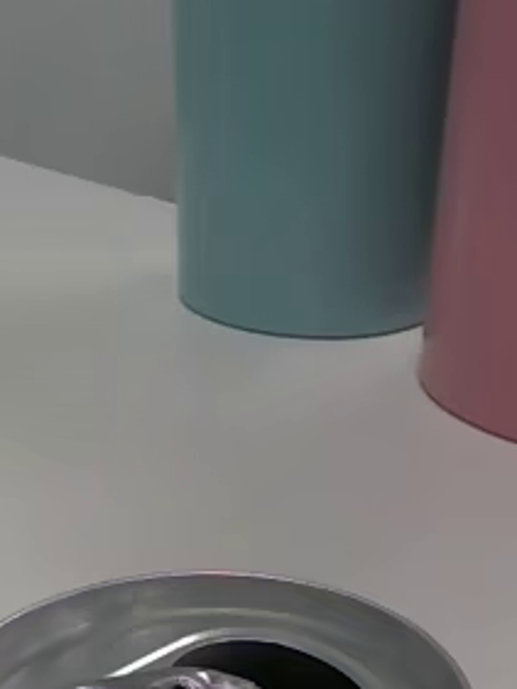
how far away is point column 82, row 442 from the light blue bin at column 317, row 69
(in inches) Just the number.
7.8
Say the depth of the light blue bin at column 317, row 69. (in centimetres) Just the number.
45.5
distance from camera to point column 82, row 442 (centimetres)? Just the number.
38.2
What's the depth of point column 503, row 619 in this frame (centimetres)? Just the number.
28.2
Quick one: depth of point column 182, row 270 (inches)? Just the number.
21.3
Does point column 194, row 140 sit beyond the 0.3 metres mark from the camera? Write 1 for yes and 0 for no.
1
